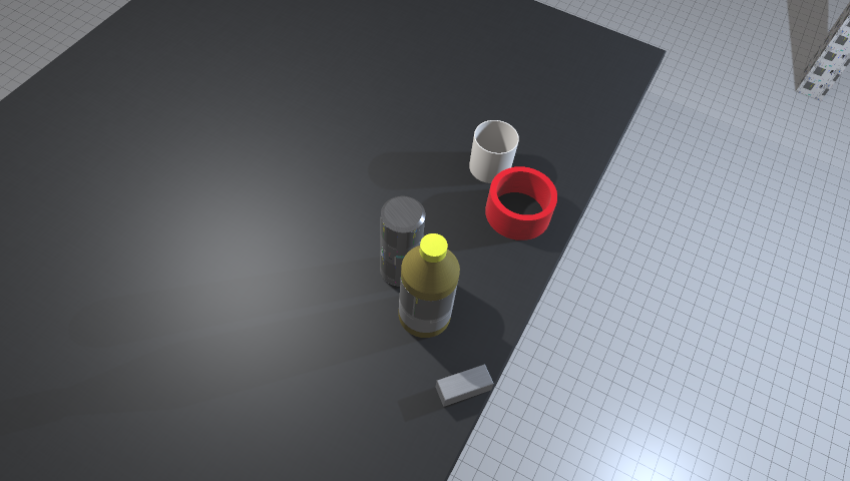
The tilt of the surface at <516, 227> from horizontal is 90 deg.
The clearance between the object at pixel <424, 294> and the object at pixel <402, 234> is 1.2 centimetres.
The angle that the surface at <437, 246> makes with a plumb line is 90 deg.
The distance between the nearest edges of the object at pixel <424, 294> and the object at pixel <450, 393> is 6.3 centimetres.
